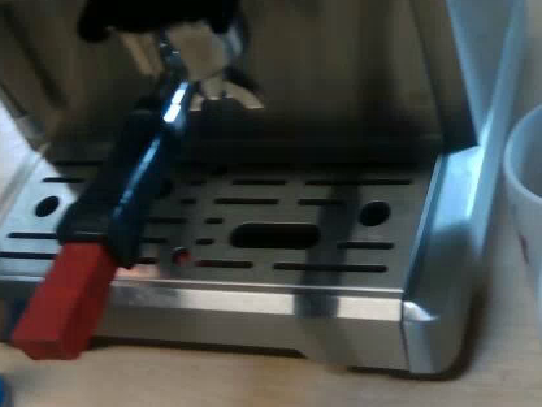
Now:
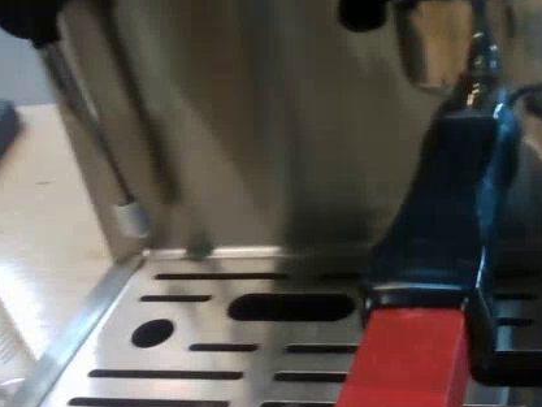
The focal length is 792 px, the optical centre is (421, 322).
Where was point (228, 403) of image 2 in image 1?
hidden
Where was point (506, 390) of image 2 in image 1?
[243, 250]
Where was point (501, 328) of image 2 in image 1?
[257, 206]
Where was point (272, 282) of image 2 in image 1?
hidden
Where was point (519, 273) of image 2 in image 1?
[280, 164]
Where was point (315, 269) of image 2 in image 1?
hidden
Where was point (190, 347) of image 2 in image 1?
hidden
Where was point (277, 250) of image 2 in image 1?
hidden
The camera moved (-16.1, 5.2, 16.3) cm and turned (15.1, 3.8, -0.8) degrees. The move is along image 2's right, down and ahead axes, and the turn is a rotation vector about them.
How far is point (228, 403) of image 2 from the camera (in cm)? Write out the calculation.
Same point in image 1: hidden, so can't triangulate
Depth ≈ 30.1 cm
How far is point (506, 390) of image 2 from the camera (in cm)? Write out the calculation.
Same point in image 1: (243, 250)
Lens distortion: small
Corrected for the turn = (243, 250) rotated by (-15.1, -3.8, 0.8) degrees = (184, 458)
Disparity in x = 184 − 506 = -322 px
Pixels from centre = 184 − 421 = -237 px
Depth = (focal length × move right − pixels from centre × move ahead) ÷ disparity = (792 × (-16.1) − (-237) × 16.3) ÷ (-322) = (-12751.2 − (-3863.1)) ÷ (-322) = -8888.1 ÷ (-322) = 27.6 cm
